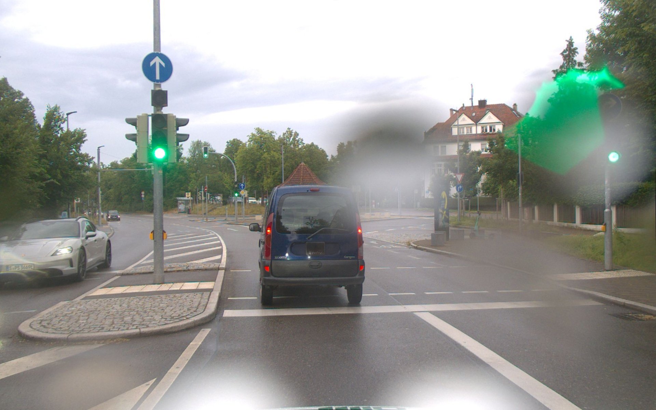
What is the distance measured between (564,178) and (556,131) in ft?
10.6

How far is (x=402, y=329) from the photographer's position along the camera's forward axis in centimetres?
684

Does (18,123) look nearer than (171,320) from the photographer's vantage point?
No

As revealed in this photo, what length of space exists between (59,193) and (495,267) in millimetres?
30580

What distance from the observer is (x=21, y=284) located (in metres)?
12.1

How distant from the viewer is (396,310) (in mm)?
8255

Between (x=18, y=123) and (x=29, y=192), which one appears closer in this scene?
(x=18, y=123)

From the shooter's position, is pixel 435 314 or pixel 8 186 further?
pixel 8 186

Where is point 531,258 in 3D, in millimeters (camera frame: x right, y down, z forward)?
(5414, 1474, 15065)

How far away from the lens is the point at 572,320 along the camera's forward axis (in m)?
7.44

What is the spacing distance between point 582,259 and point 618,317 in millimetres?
6960

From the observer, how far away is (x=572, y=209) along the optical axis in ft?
124

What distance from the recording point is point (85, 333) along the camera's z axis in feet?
21.5

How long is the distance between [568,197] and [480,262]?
25379 mm

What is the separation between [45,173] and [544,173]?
3193 cm

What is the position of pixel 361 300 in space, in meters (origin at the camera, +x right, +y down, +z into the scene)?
(0.43, 1.42, 8.35)

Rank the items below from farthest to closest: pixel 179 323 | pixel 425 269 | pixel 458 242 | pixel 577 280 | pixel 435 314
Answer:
pixel 458 242 → pixel 425 269 → pixel 577 280 → pixel 435 314 → pixel 179 323

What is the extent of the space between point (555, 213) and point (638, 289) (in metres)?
32.2

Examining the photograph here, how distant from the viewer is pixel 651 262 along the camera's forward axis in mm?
13216

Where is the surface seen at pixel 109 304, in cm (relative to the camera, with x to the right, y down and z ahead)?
(-333, 146, 819)

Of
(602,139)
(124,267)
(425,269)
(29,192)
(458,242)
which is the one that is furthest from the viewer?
(602,139)

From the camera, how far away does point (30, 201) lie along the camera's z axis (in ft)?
102

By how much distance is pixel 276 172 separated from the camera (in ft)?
256
